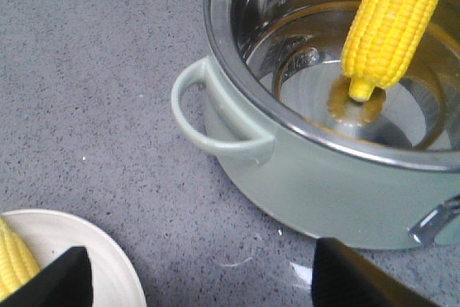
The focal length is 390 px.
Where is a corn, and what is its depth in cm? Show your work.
Position in the image: (390, 21)
Opposite edges: (351, 26), (413, 54)
Apparent size = sqrt((413 - 351)**2 + (54 - 26)**2) = 68 px
True size ~ 4.7 cm
Distance from the camera = focal length * true size / apparent size = 390 * 4.7 / 68 = 27.0 cm
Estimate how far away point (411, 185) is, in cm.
19.9
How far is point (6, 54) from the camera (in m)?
0.429
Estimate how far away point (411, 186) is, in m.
0.200
